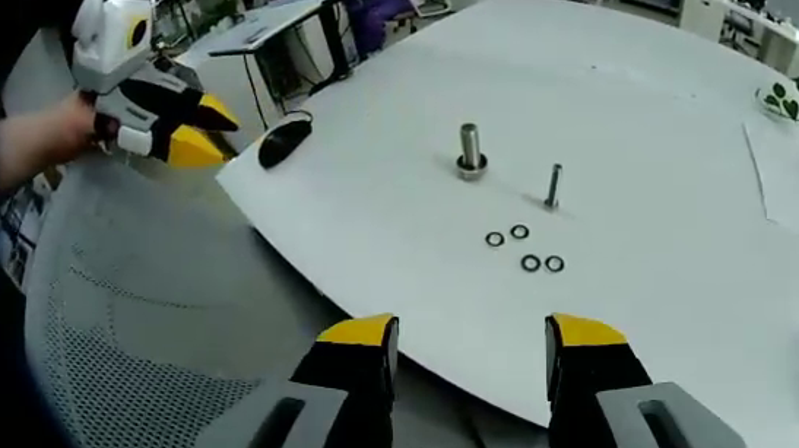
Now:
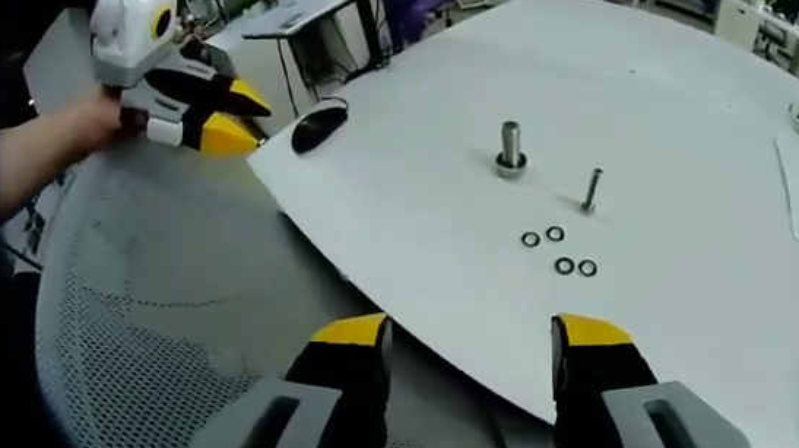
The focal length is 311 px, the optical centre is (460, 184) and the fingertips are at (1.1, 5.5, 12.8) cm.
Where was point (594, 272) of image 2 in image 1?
[561, 267]
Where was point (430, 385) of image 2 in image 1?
[405, 391]
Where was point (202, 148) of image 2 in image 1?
[169, 159]
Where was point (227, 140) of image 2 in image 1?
[194, 153]
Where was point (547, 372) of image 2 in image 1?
[539, 374]
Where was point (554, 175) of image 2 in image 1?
[515, 174]
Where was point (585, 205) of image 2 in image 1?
[547, 201]
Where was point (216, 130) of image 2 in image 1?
[184, 142]
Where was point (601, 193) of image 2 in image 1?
[562, 189]
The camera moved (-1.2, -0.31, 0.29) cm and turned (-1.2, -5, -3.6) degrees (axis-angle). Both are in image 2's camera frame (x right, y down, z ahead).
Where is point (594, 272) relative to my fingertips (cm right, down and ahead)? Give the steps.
In image 1: (561, 267)
Lens distortion: small
Without the rotation = (561, 267) rotated by (1.2, 5, 3.6) degrees = (586, 270)
Parallax in x = 586 - 594 = -8 px, too small to triangulate
Estimated depth ≈ 26.9 cm
Right of the camera ≈ 12.8 cm
Down from the camera ≈ 8.4 cm
Offset = (right, down, depth) - fingertips = (12.8, 8.4, 26.9) - (1.1, 5.5, 12.8) = (11.7, 2.9, 14.1) cm
Between the fingers? no
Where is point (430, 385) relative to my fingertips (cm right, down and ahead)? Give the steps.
In image 1: (405, 391)
Lens distortion: too large to triangulate
Estimated depth ≈ 21.7 cm
Right of the camera ≈ -2.5 cm
Down from the camera ≈ 16.7 cm
Offset = (right, down, depth) - fingertips = (-2.5, 16.7, 21.7) - (1.1, 5.5, 12.8) = (-3.6, 11.2, 8.9) cm
Between the fingers? no
